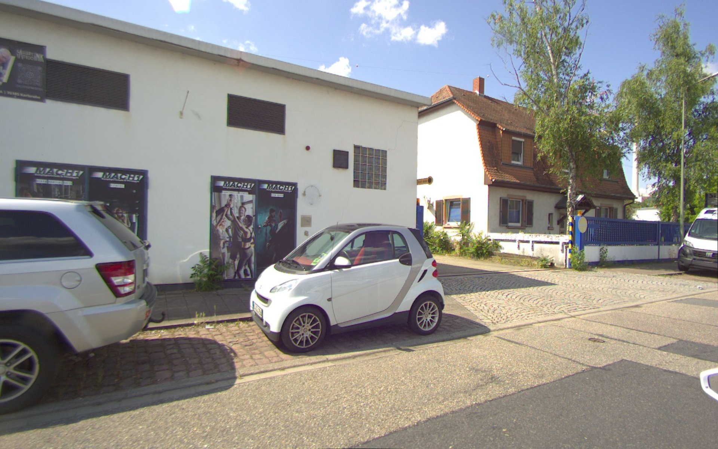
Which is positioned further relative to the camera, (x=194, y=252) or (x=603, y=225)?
(x=603, y=225)

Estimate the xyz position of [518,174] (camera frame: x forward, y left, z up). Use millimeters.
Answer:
(18846, -8015, 2615)

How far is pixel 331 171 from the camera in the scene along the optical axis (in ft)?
28.8

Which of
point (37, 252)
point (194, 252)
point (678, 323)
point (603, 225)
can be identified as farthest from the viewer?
point (603, 225)

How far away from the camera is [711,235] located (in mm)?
13365

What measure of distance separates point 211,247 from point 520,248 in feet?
44.0

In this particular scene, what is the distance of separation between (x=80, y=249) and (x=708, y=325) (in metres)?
8.55

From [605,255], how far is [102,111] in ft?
56.5

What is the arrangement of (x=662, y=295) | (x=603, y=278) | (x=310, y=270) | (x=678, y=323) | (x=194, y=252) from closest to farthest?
(x=310, y=270)
(x=678, y=323)
(x=194, y=252)
(x=662, y=295)
(x=603, y=278)

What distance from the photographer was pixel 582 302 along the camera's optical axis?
7540mm

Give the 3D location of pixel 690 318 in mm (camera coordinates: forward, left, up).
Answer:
(6393, -5708, -1522)

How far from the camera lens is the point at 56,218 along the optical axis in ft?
10.5

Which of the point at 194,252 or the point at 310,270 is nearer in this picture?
the point at 310,270

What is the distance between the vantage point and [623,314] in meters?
6.53

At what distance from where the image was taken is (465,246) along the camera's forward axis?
18.8 m

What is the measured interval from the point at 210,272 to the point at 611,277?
38.0 feet

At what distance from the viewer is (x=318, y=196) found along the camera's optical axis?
8629 millimetres

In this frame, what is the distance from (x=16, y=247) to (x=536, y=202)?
2112 centimetres

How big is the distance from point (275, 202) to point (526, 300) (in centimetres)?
571

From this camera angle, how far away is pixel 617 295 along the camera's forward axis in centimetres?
856

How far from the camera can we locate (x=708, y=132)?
1804 cm

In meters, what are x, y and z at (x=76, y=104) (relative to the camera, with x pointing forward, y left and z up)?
(6.33, 4.90, 2.03)

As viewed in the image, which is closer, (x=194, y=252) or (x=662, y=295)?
(x=194, y=252)
